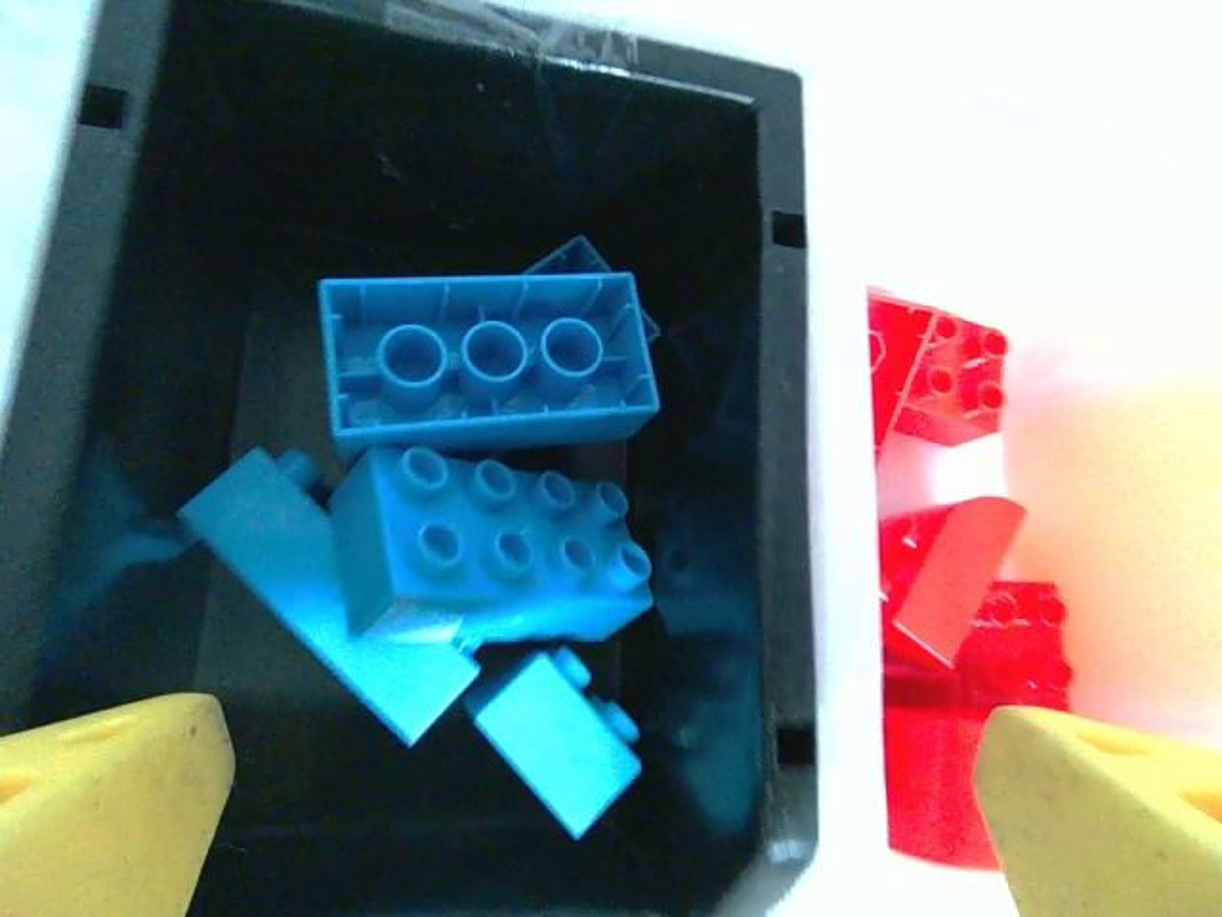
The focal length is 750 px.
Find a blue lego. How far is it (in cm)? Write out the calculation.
Location: (566, 740)
Opposite edges: (510, 673), (617, 795)
Size in pixels = √((617 − 510)² + (795 − 673)²) = 162 px
Real size ≈ 3.3 cm
Depth = focal length × real size / size in pixels = 750 × 3.3 / 162 = 15.3 cm
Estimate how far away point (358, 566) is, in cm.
13.9
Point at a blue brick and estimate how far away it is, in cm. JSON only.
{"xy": [468, 553], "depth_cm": 14.3}
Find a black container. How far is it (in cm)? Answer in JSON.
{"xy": [270, 148], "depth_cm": 15.5}
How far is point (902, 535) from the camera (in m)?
0.191
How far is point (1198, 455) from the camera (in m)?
0.182
